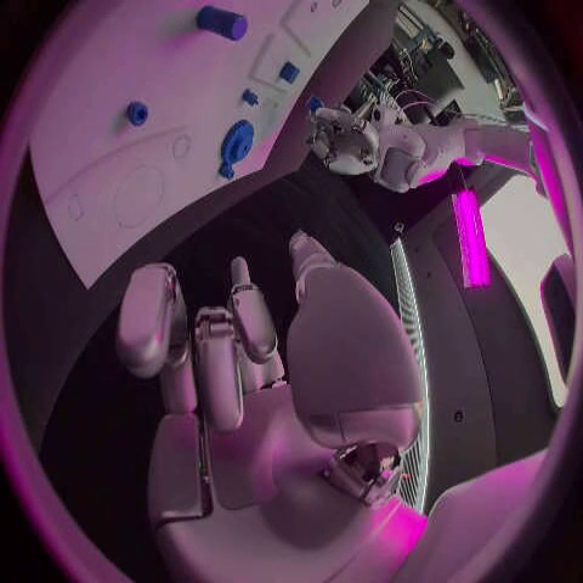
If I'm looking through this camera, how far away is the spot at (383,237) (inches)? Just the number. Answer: 94.1
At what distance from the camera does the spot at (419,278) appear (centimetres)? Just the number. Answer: 176.5
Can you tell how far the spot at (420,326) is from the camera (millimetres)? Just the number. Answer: 1454
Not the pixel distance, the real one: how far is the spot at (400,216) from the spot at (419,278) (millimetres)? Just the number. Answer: 959
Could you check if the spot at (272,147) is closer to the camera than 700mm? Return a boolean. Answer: true
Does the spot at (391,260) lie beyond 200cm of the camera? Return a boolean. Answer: true
